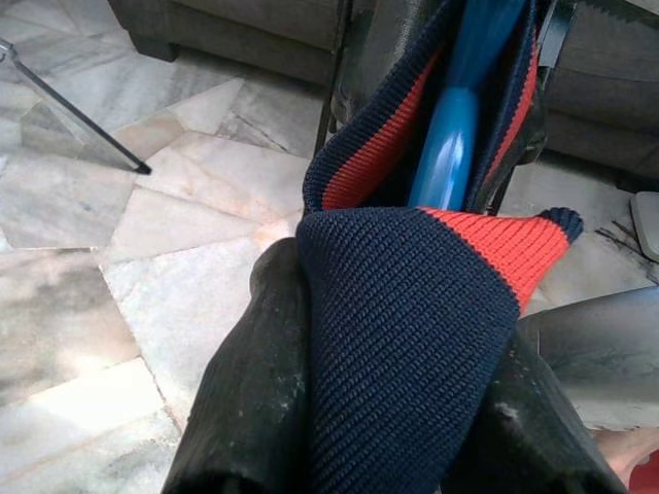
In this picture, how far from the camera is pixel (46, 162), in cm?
100.7 cm.

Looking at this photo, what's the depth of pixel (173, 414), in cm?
74.4 cm.

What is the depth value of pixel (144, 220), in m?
0.954 m.

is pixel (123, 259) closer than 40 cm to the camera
No.

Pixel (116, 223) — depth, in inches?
37.0 in.

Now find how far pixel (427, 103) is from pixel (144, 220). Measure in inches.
38.5 in.

